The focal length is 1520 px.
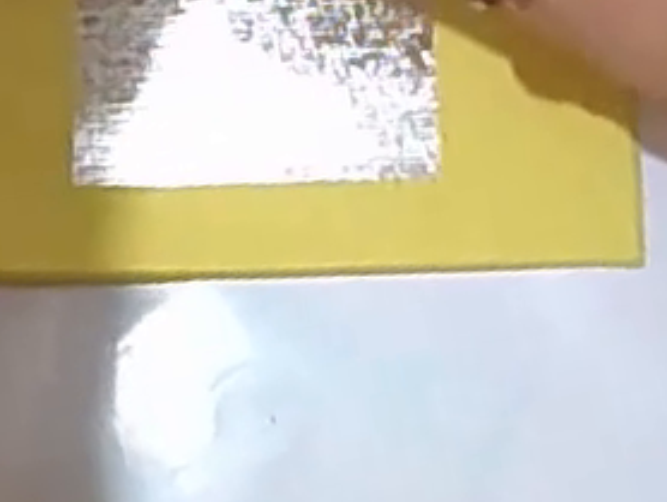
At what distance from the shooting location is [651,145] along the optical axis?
45.0 centimetres

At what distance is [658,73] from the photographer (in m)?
0.380

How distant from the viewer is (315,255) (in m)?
0.444

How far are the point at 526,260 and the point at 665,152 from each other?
0.178 feet

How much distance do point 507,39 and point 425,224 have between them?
2.47 inches

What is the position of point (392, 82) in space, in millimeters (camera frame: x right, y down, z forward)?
(18, -50, 454)

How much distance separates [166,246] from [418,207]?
0.074 m

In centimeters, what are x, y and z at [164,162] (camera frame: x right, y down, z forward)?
(-4.9, -2.6, 45.1)

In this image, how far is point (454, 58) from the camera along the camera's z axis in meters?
0.455

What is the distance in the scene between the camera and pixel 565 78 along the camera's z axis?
0.454 metres

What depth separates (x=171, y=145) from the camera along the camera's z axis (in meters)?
0.452

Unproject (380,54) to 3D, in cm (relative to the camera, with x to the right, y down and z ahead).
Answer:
(1.4, -5.9, 45.5)

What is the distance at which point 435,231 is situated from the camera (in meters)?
0.444

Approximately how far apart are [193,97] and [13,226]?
0.064 m

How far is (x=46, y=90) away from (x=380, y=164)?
0.101m

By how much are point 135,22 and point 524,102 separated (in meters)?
0.119

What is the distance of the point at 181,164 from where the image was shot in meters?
0.451

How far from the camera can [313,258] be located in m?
0.444
